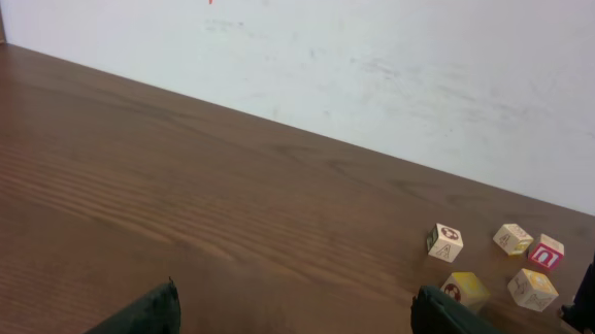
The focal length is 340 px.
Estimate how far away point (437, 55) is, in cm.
51.8
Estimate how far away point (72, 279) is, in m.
0.260
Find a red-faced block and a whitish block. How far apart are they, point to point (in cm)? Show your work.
Red-faced block: pixel (546, 253), depth ≈ 43.4 cm
Whitish block: pixel (532, 290), depth ≈ 35.4 cm
Difference across the image ≈ 7.8 cm
Depth difference = 43.4 - 35.4 = 8.0 cm
Distance = sqrt(difference across the image^2 + depth difference^2) = sqrt(7.8^2 + 8.0^2) = 11.2 cm
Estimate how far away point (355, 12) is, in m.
0.501
